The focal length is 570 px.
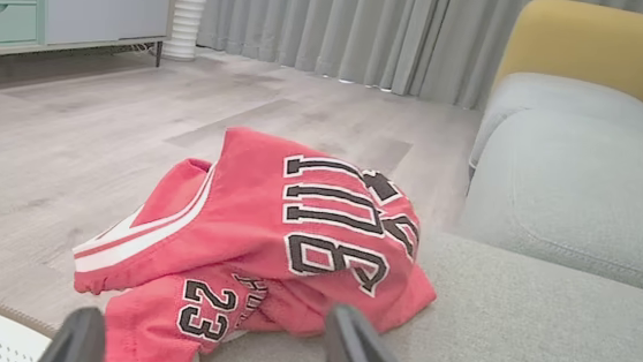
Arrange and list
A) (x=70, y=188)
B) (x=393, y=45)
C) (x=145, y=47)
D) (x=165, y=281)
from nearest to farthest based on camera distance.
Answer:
1. (x=165, y=281)
2. (x=70, y=188)
3. (x=145, y=47)
4. (x=393, y=45)

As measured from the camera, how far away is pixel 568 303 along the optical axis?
46.5cm

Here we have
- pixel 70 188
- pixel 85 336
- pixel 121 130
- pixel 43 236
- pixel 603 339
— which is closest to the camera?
pixel 85 336

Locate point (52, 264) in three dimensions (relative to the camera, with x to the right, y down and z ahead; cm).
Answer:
(-52.2, 15.6, 102.1)

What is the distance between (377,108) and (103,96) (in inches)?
59.38

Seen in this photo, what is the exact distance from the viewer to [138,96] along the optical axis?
2.485 metres

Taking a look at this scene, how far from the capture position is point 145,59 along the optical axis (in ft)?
10.959

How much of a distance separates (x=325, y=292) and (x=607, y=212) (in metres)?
0.618

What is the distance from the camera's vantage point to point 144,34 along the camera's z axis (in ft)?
9.809

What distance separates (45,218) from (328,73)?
3.092 m

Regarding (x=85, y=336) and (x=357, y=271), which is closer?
(x=85, y=336)

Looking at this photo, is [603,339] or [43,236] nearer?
[603,339]

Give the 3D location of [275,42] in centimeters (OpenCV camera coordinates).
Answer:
(-33.6, -96.4, 415.7)

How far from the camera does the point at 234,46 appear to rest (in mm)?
4238

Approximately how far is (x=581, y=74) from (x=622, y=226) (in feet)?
7.393

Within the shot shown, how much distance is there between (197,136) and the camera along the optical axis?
206.8 centimetres

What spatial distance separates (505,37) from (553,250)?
130.31 inches

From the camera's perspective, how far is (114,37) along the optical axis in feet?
8.945

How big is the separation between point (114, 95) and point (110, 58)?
92.3cm

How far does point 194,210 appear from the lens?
0.343 metres

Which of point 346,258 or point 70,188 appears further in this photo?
point 70,188

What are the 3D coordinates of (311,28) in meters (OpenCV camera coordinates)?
(-0.088, -1.023, 4.079)

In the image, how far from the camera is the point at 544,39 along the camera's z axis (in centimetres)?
292.1
